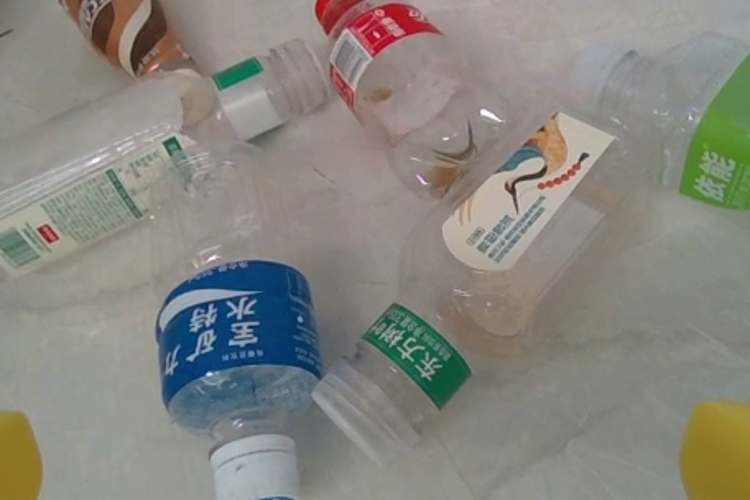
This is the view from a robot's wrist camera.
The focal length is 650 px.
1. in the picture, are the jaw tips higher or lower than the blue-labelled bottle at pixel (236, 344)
lower
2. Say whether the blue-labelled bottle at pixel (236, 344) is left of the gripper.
yes
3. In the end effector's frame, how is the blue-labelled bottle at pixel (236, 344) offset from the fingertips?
left by 42 millimeters; down by 81 millimeters; forward by 120 millimeters
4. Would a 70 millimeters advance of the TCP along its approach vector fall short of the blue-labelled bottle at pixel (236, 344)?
yes
